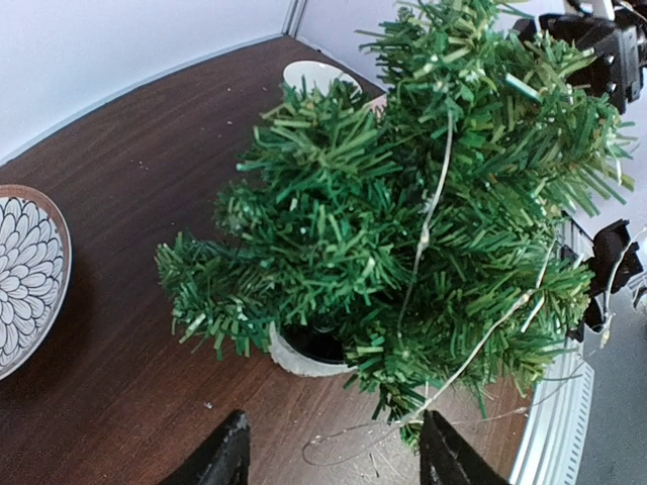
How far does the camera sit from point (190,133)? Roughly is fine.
0.40 m.
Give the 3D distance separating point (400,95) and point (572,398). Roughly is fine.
0.49 m.
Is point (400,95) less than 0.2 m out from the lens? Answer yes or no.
Yes.
